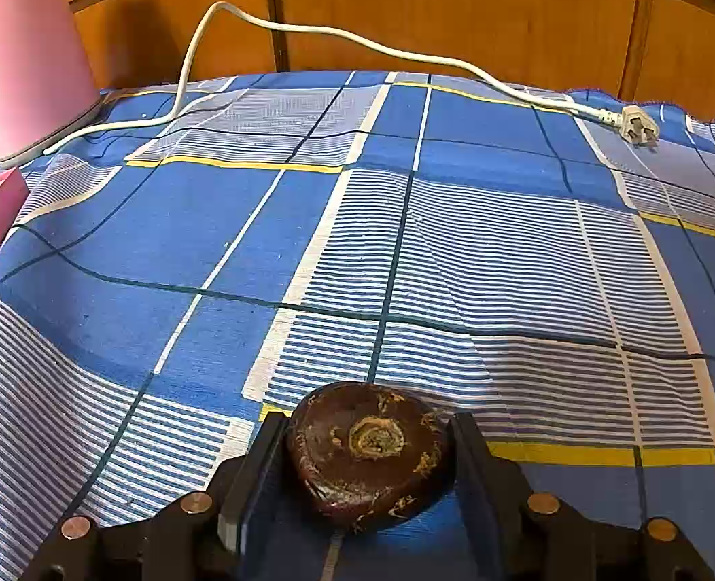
Point (642, 482) appears at a camera distance of ten centimetres.
Point (388, 225) and point (81, 252) are sixteen centimetres apart.
The depth at point (81, 252) is nineteen centimetres.
From the viewpoint, point (388, 225) is farther than point (704, 478) by approximately ten centimetres.
The estimated depth of point (283, 121) from the camera is thirty centimetres.
Out of point (346, 353) and point (35, 244), the one further from the camera is point (35, 244).
Between point (642, 482) and point (346, 353), the distance is eleven centimetres.
